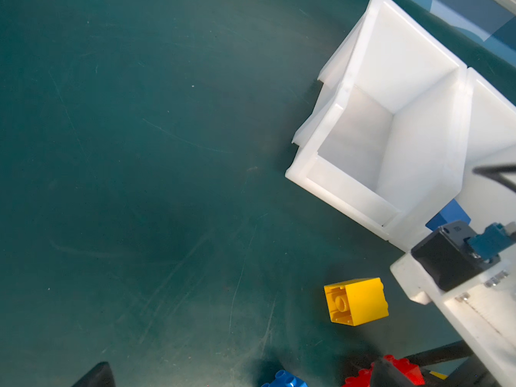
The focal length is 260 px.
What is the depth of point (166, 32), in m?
0.248
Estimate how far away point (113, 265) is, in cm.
19.2
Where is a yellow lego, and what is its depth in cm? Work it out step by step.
Position in the image: (357, 304)
Endpoints: (328, 308), (384, 296)
Span in pixels = sqrt((384 - 328)^2 + (308 - 296)^2) = 57 px
Physical span: about 4.8 cm
Depth = focal length * physical span / span in pixels = 260 * 4.8 / 57 = 21.9 cm
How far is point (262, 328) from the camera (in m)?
0.216
